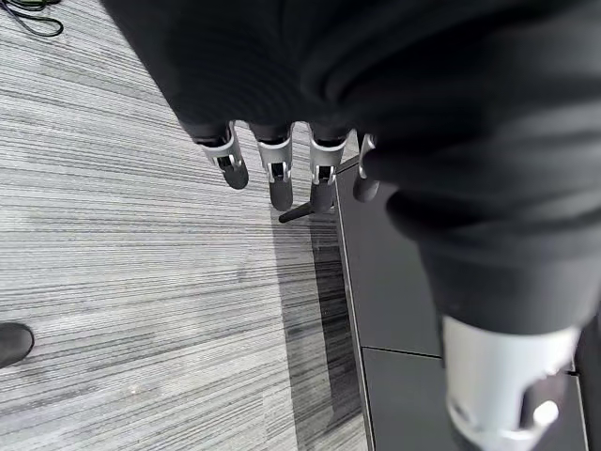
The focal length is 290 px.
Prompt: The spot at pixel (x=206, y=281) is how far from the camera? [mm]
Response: 641

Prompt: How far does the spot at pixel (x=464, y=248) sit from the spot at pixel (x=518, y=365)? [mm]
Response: 34

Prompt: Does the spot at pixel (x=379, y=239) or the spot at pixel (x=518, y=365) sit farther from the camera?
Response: spot at pixel (x=379, y=239)

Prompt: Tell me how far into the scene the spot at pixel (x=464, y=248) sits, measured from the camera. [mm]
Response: 62

